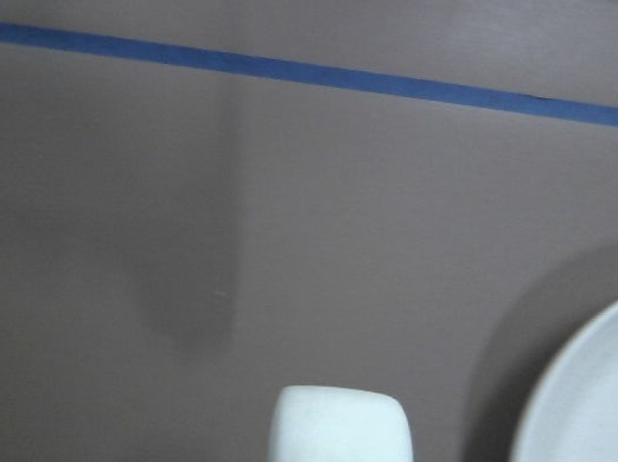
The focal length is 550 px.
Compute the depth of the spot at pixel (490,141) in camera coordinates. Report lengths in cm.
Answer:
27.4 cm
Checking: how far is the spot at pixel (431,183) from my camera right now? Report lengths in cm.
Answer:
27.2 cm
Need depth of the spot at pixel (604,329) from the camera. Report lengths in cm.
Answer:
25.4 cm
Find the depth of the spot at pixel (131,140). Report lengths in cm.
Answer:
26.0 cm
is the spot at pixel (555,260) behind the spot at pixel (306,443) depth-wise
Answer:
yes
Could you estimate how far the spot at pixel (242,276) is from the camera? Report lengths in cm.
Answer:
26.2 cm
